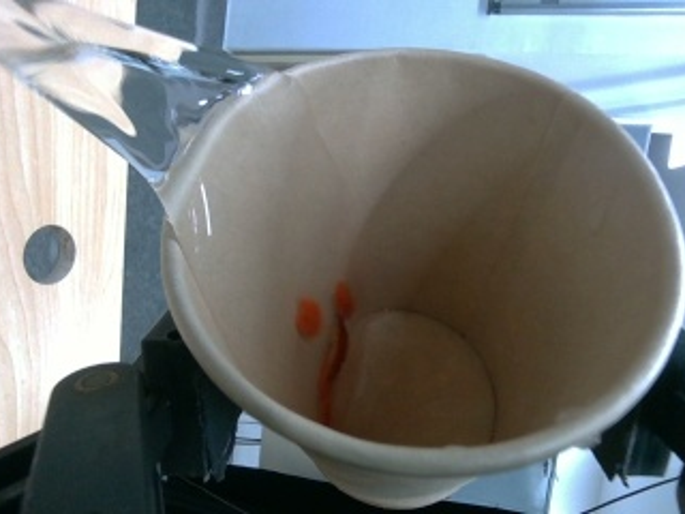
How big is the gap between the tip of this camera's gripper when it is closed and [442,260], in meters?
0.040

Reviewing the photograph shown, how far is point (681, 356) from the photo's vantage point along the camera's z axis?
68 millimetres

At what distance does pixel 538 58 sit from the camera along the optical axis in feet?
4.497

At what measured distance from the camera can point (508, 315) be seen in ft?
0.422

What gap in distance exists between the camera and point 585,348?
0.268 feet

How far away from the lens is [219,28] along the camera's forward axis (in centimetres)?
154.9

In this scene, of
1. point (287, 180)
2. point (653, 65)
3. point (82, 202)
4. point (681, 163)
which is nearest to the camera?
point (287, 180)

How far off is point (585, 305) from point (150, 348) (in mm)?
76

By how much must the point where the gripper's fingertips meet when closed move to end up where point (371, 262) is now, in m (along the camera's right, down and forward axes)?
(-0.003, -0.005, 0.038)

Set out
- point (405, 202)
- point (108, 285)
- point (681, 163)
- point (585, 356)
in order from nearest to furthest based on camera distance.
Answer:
point (585, 356) < point (405, 202) < point (108, 285) < point (681, 163)

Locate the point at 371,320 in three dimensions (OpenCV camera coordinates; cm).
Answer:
(1.0, 2.3, 16.6)

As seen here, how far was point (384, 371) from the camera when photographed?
0.513 ft

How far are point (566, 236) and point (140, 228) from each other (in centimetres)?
142.8

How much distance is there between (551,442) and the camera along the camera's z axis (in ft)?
0.169

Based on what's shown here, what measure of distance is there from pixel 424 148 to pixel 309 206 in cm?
3.1

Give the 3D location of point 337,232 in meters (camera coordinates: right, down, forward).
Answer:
(-0.001, -0.007, 0.131)

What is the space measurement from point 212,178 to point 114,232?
16.86 inches

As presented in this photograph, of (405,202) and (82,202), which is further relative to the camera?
(82,202)

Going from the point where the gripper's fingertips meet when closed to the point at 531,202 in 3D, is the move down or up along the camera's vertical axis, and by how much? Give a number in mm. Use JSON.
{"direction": "up", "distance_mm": 18}

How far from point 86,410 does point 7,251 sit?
368 mm

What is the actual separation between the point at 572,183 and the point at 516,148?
0.58 inches

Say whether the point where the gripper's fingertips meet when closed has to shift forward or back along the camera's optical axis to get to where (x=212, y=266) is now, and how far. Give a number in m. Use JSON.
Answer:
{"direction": "back", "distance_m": 0.029}

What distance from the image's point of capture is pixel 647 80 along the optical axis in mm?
1401

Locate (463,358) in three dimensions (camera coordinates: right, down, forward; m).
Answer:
(0.042, 0.035, 0.158)

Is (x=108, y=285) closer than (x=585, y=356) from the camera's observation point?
No

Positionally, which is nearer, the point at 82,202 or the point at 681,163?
the point at 82,202

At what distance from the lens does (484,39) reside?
4.441ft
